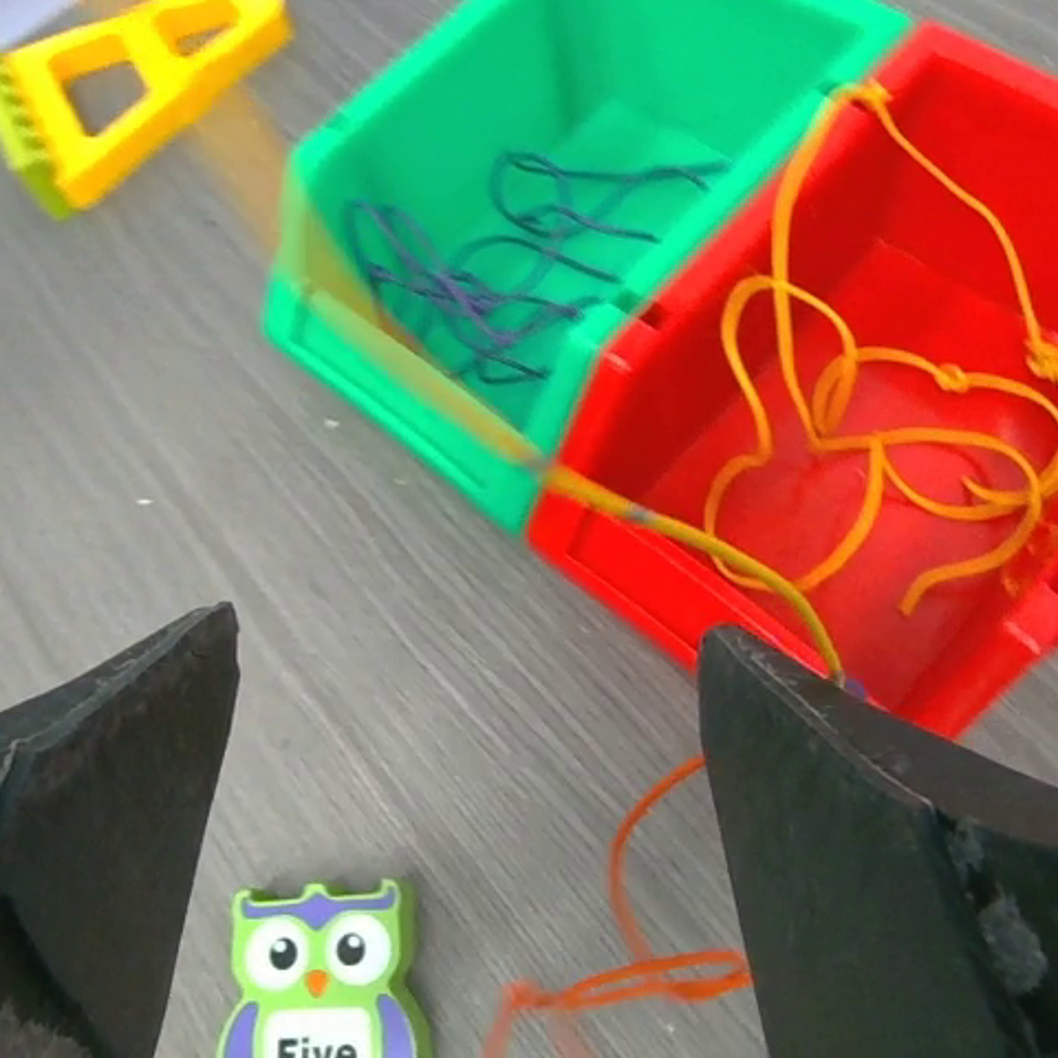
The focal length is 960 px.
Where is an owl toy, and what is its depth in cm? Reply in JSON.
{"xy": [322, 942], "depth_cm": 25.6}
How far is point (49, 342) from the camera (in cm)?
38.1
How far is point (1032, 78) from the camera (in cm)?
25.3
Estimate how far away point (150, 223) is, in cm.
39.7
